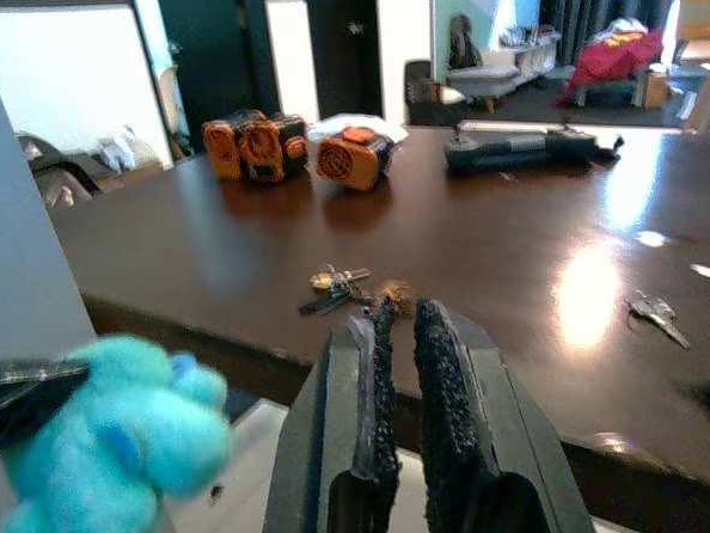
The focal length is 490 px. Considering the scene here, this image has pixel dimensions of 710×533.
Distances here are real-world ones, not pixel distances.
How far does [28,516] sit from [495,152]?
0.62m

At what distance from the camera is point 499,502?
2.78 inches

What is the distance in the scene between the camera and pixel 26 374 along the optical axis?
0.17 meters

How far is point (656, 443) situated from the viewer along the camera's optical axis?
0.731 feet

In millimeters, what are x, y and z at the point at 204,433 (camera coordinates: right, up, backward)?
(-50, -55, -160)

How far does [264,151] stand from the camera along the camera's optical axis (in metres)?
0.69

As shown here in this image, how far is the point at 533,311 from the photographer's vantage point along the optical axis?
1.106 ft

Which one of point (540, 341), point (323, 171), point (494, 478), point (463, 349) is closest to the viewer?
point (494, 478)

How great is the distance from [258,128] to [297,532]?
66.4 centimetres

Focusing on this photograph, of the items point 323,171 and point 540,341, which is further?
point 323,171

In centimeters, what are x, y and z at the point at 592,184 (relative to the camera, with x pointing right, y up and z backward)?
(28.0, 9.7, -56.9)

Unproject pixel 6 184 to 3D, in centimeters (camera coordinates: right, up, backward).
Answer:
(-23.0, 5.4, -31.8)

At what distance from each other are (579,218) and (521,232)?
6.9cm

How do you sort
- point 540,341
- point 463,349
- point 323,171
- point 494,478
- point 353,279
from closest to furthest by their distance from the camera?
point 494,478
point 463,349
point 540,341
point 353,279
point 323,171

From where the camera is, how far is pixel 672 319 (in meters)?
0.31

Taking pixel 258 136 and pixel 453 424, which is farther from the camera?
pixel 258 136

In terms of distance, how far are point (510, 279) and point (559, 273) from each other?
0.04m

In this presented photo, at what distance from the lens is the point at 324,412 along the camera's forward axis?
3.01 inches

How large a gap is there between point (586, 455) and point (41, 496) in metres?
0.23

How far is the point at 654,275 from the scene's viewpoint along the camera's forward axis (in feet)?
1.20

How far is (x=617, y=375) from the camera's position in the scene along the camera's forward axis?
27.1 centimetres

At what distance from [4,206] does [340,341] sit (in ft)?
1.06

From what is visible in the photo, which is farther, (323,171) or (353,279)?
(323,171)
